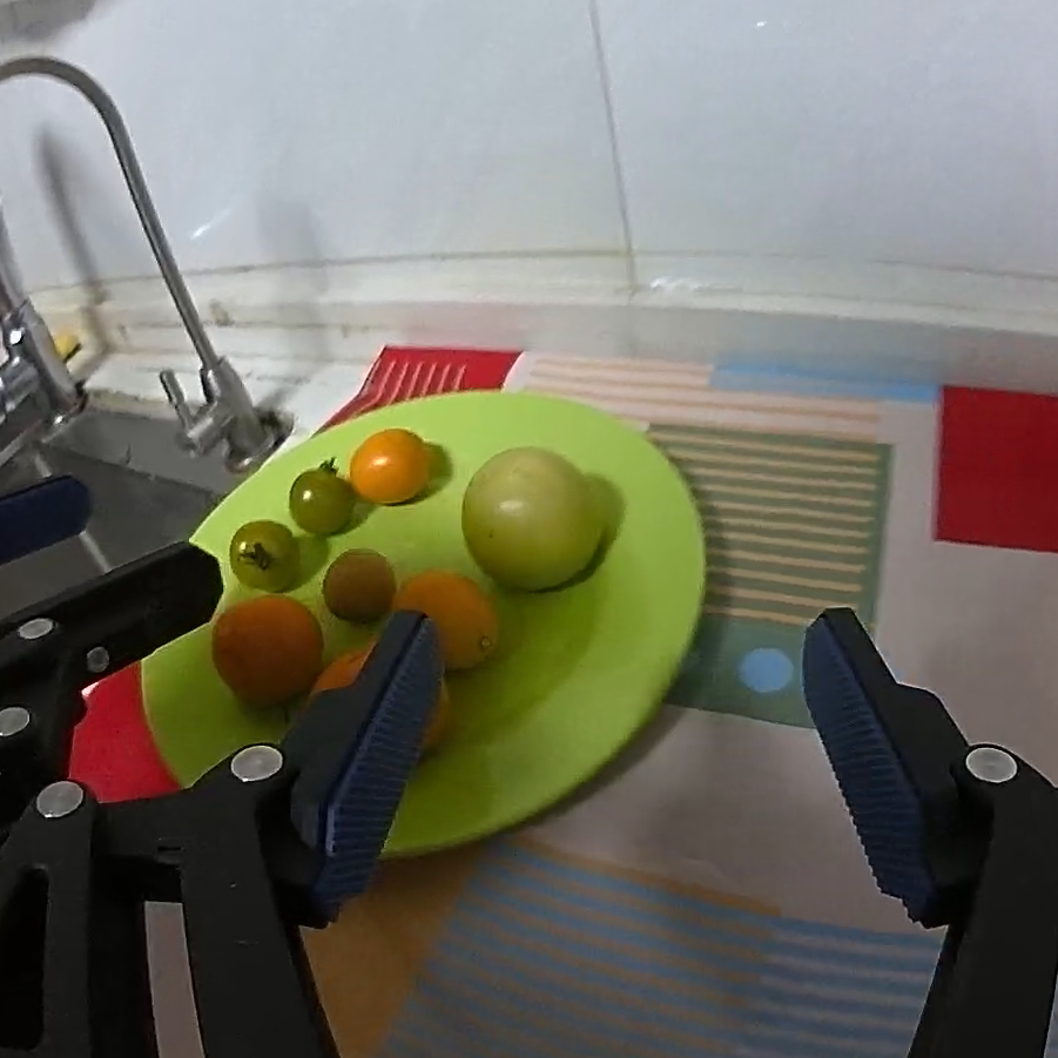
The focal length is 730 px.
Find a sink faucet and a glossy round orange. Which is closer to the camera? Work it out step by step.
Sink faucet: at (230, 419), depth ≈ 37.1 cm
Glossy round orange: at (392, 462), depth ≈ 29.5 cm
Compare the depths: 29.5 < 37.1
Closer to the camera: glossy round orange
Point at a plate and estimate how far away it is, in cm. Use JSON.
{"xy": [588, 658], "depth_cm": 22.2}
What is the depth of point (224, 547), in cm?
28.2
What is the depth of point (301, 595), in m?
0.27
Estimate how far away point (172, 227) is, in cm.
44.4
